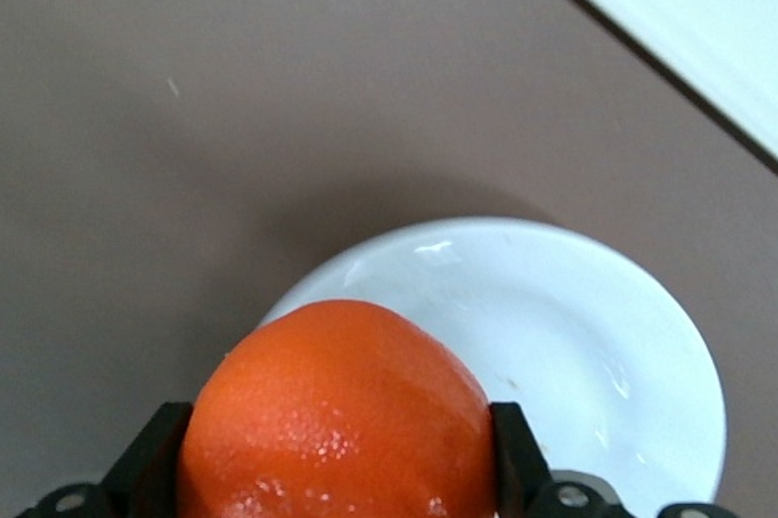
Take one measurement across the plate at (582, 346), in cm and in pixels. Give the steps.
Physical size ≈ 18.0 cm
Edges: (356, 246), (726, 435)
Apparent size = √((726 - 356)² + (435 - 246)²) = 415 px
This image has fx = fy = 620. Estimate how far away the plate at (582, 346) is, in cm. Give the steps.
Distance from the camera = focal length · physical size / apparent size = 620 · 18.0 / 415 = 26.9 cm
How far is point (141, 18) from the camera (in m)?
0.256
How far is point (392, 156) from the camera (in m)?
0.275
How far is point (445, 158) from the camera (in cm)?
27.6
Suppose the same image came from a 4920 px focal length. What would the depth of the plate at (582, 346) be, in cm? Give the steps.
Distance from the camera = focal length · physical size / apparent size = 4920 · 18.0 / 415 = 213.4 cm
